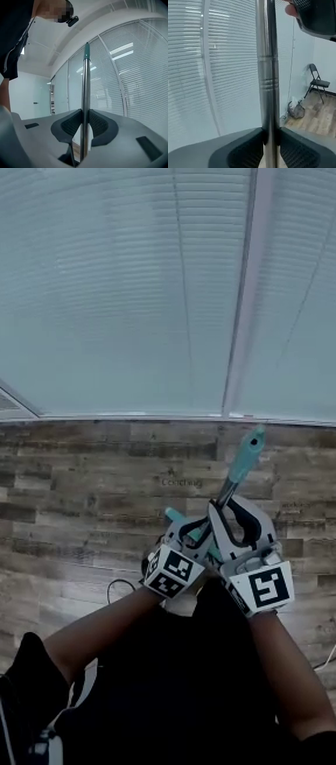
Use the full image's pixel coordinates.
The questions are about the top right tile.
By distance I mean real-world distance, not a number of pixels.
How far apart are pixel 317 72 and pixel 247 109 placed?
187.3 centimetres

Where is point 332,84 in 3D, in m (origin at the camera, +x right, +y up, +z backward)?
(1.877, -0.026, -1.724)

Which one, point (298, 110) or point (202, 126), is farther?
point (298, 110)

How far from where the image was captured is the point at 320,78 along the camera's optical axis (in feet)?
6.125

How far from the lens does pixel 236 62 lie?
2.272ft

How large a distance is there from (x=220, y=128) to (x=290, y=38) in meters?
1.216

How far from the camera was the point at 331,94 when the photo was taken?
5.914ft

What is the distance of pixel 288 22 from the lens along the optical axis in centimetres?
93.4

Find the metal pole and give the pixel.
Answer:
(267, 66)

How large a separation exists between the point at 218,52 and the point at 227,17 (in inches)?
9.44

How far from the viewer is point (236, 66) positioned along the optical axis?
700 mm

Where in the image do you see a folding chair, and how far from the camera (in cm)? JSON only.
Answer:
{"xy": [316, 83], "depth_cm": 156.4}

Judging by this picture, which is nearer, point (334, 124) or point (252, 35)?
point (252, 35)

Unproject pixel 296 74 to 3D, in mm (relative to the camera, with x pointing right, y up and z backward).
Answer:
(696, 145, -1360)

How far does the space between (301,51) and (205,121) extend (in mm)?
1491

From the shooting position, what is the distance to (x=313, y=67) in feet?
5.586

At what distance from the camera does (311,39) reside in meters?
1.515

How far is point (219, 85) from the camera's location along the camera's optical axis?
0.656 m

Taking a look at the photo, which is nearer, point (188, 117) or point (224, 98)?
point (188, 117)
